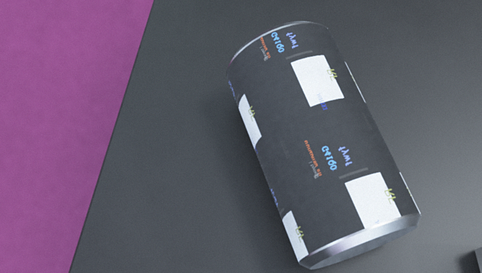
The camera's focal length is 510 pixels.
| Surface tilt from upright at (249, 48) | 56 degrees |
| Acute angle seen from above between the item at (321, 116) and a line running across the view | 70 degrees |
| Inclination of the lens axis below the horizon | 69 degrees |
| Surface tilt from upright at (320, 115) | 88 degrees |
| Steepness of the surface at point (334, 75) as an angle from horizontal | 29 degrees |
